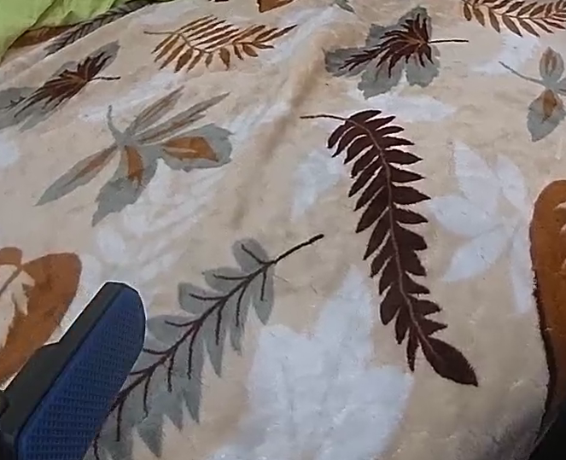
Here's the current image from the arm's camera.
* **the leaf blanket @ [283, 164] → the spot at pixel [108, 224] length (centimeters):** 12.7
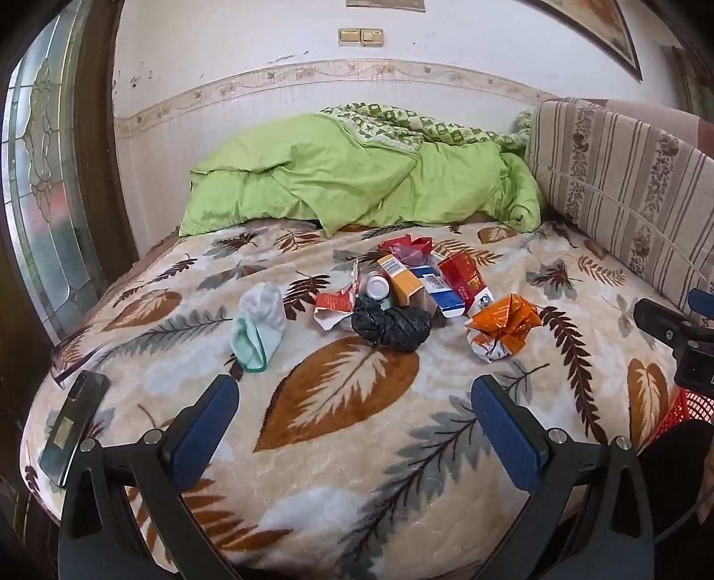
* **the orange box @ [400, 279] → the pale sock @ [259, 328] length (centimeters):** 17.8
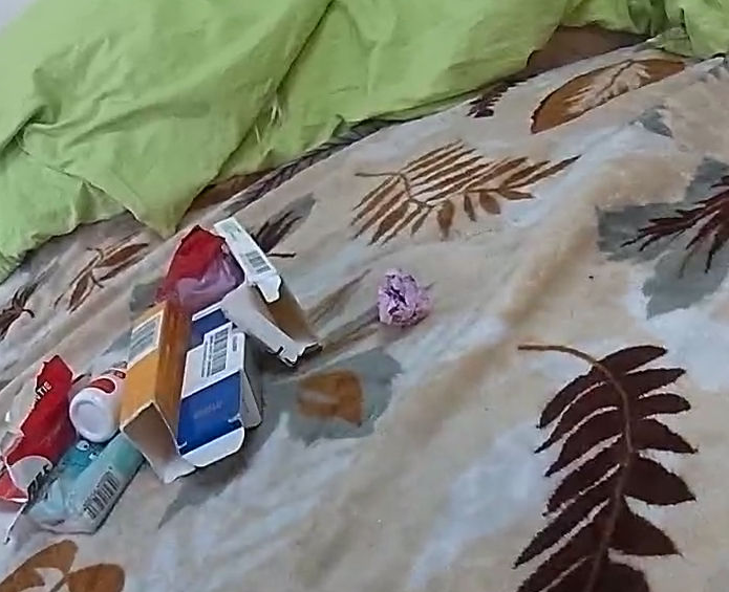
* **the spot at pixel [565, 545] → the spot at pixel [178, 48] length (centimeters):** 59.9
